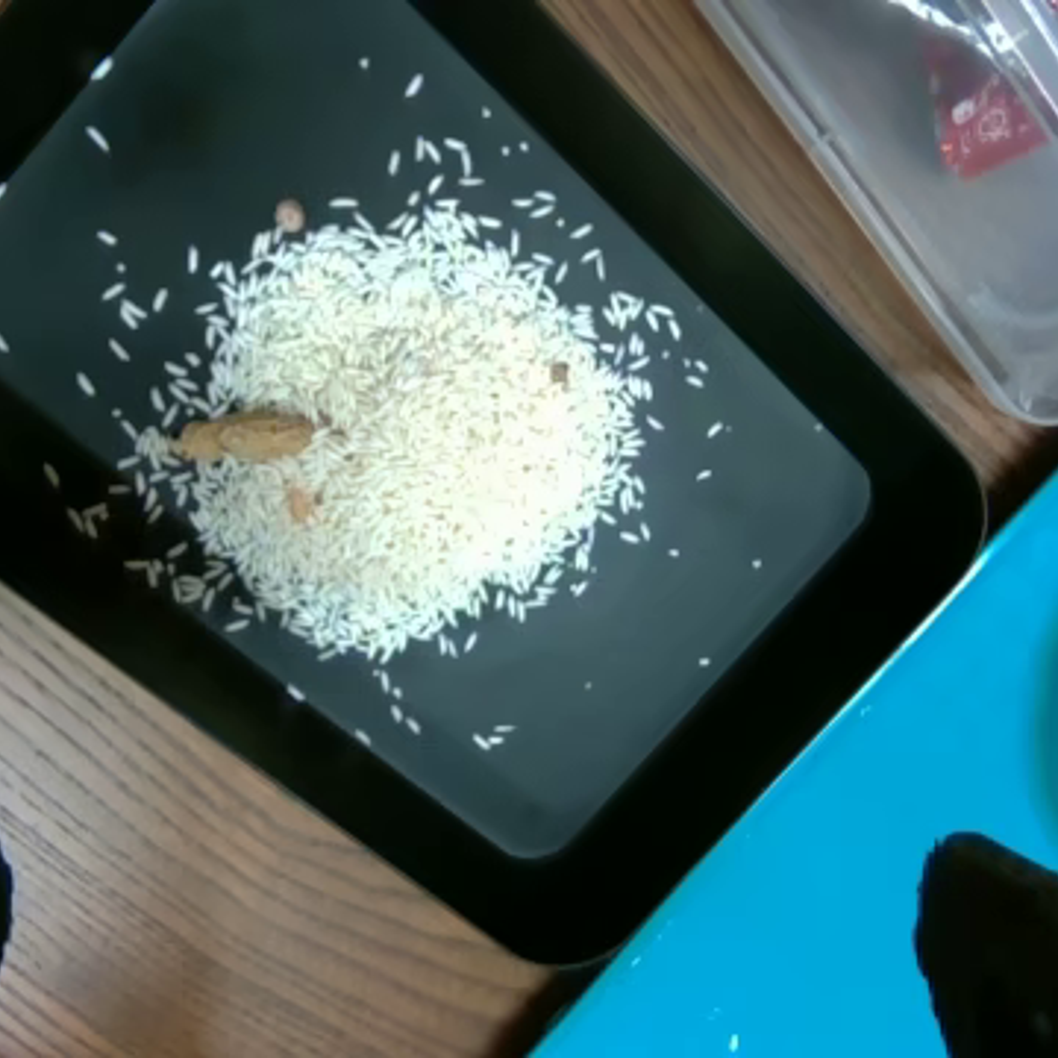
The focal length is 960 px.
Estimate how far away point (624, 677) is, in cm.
29.7
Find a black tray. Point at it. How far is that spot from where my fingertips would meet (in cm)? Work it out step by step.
Where the fingertips would meet: pixel (456, 869), depth: about 9.5 cm
Black tray: pixel (553, 827), depth: about 30.5 cm
Forward = object depth - fingertip depth = 30.5 - 9.5 = 21.0 cm
Right of the fingertips: about 2.9 cm
Down from the fingertips: about 6.1 cm
Straight-line distance = sqrt(forward^2 + right^2 + down^2) = sqrt(21.0^2 + 2.9^2 + 6.1^2) = 22.1 cm
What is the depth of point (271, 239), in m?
0.255
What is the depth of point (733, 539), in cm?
29.2
